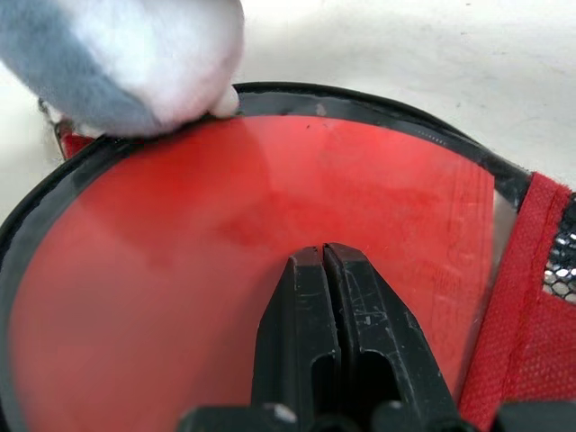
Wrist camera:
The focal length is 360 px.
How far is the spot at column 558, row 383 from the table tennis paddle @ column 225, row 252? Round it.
Approx. 9 centimetres
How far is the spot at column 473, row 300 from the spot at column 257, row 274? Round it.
Approx. 6 centimetres
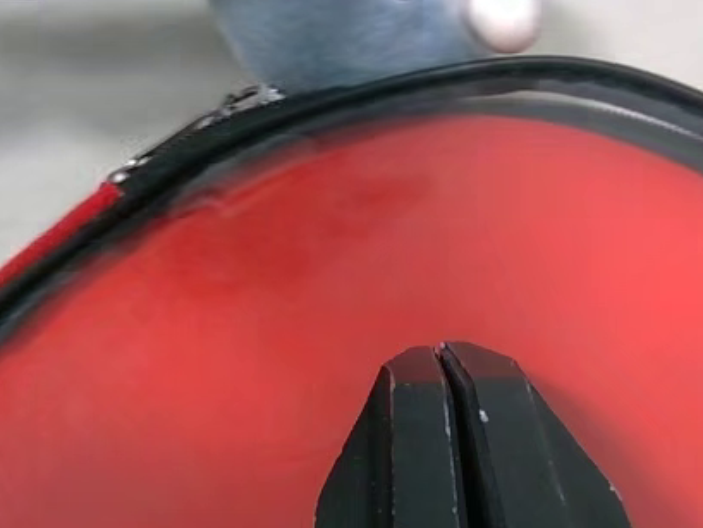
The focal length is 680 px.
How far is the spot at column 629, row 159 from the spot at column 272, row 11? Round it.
Approx. 8 centimetres
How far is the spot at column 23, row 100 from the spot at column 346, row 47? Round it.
Approx. 10 centimetres
